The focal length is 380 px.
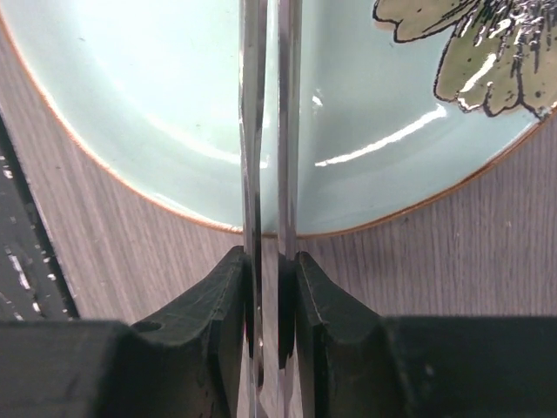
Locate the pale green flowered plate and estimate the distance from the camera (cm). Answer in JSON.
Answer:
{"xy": [130, 86], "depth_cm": 13.8}

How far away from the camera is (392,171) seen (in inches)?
5.08

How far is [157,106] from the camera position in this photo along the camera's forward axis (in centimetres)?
13.9

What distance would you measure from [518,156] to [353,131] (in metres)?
0.062

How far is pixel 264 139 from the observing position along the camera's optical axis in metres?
0.139

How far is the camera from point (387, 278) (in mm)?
162

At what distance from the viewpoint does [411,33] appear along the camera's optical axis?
12.4cm

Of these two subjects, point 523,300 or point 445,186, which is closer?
point 445,186

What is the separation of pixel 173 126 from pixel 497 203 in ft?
0.414

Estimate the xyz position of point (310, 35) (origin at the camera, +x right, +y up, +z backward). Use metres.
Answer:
(0.011, 0.059, -0.129)

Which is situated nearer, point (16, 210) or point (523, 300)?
point (523, 300)

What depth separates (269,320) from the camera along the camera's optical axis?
0.571ft

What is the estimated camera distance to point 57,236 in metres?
0.181

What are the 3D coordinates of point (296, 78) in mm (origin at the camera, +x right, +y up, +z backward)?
(6, 45, -131)

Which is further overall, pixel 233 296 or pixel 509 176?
pixel 509 176

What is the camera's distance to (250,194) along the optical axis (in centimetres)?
13.5

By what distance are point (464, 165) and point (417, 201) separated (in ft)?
0.060

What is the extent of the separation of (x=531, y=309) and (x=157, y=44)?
0.182 m
